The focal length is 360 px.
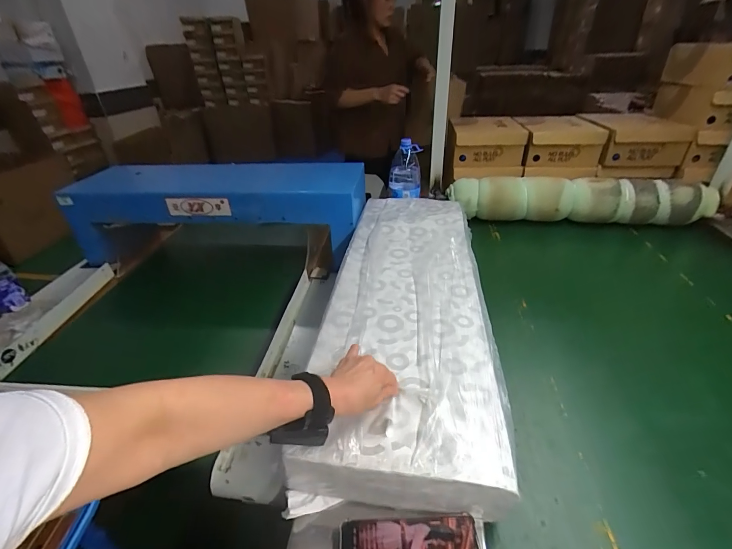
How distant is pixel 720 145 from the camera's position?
3.831 ft

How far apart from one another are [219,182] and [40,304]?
590 millimetres

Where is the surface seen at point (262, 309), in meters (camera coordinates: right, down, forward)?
(-0.377, 0.126, 1.319)

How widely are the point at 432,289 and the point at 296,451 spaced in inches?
16.29

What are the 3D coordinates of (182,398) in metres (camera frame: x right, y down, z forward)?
(-0.155, 0.105, 0.305)

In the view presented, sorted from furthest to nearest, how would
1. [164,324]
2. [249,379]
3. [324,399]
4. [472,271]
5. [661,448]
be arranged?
1. [164,324]
2. [472,271]
3. [661,448]
4. [324,399]
5. [249,379]

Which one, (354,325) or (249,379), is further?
(354,325)

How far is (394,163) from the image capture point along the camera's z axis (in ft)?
3.992

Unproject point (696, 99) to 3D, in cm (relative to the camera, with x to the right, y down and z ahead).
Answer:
(107.9, -57.1, 118.1)

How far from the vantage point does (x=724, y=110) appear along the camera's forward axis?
1.135 m

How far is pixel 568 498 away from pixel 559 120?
1314 millimetres

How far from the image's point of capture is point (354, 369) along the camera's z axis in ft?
1.510

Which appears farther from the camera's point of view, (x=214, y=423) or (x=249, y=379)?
(x=249, y=379)

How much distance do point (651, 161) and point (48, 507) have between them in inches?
63.84

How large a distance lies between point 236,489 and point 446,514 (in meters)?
0.339

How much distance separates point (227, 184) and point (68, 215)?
0.452 metres

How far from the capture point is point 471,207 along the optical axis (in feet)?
3.990

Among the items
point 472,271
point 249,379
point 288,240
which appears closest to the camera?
point 249,379

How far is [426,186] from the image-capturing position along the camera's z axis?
129.5 cm

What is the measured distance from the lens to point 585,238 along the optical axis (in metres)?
1.168

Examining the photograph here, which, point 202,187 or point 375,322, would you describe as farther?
point 202,187

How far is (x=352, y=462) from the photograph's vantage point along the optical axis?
1.430ft

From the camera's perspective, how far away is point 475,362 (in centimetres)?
57.8
